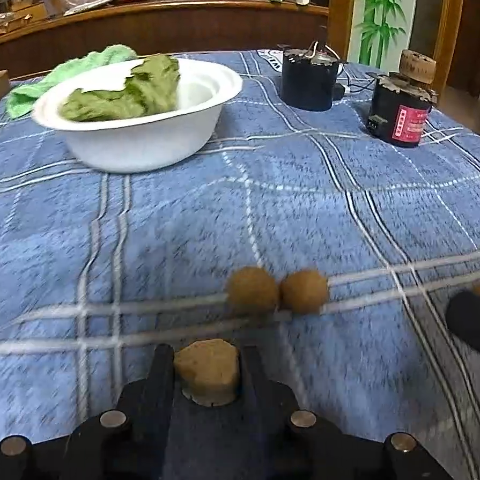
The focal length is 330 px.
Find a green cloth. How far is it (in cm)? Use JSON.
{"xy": [23, 96], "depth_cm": 31.1}
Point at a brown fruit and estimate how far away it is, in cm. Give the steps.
Location: (305, 288)
Endpoints: (303, 269), (306, 313)
Span in the image = sqrt((306 - 303)^2 + (313 - 269)^2) = 44 px
Real span ≈ 1.9 cm
Distance = focal length * real span / span in the image = 330 * 1.9 / 44 = 14.2 cm
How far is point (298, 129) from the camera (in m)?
0.258
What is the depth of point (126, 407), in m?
0.085
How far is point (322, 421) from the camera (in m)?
0.076
